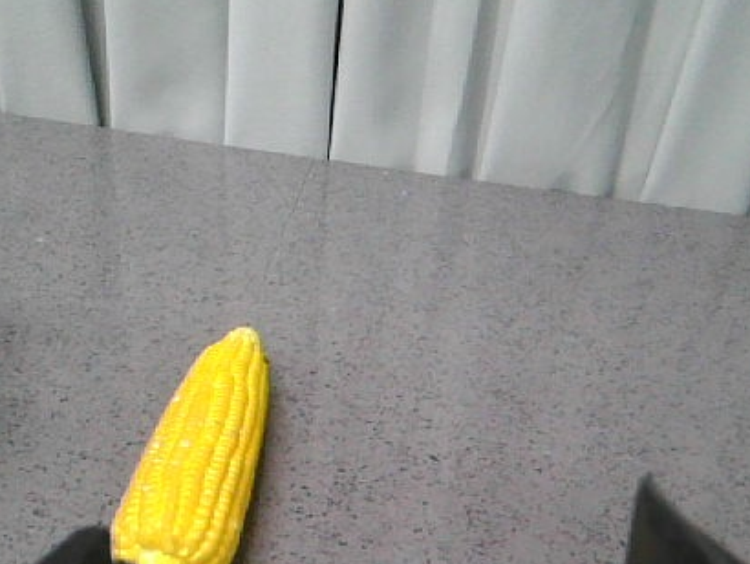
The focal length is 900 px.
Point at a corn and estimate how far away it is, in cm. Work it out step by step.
Pixel: (183, 506)
Opposite edges: (149, 442), (251, 487)
Size in the image = sqrt((251 - 149)^2 + (487 - 442)^2) = 111 px
Actual size: about 4.9 cm
Depth = focal length * actual size / size in the image = 900 * 4.9 / 111 = 39.7 cm
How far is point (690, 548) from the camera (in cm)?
9.9
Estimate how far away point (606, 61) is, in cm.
70.3
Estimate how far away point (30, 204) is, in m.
0.659
